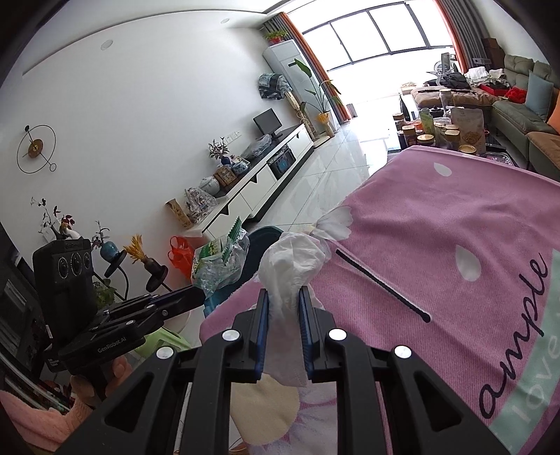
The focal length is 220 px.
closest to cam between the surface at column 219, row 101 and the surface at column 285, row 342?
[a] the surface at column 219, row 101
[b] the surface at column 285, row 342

[b]

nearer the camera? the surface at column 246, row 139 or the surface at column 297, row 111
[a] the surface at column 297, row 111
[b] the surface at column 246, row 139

[b]

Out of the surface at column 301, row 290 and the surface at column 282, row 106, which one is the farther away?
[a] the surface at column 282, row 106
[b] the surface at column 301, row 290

[a]

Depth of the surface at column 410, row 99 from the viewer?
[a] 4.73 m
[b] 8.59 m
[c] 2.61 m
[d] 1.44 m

[c]

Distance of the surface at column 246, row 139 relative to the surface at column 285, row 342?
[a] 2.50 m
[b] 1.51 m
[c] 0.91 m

[a]

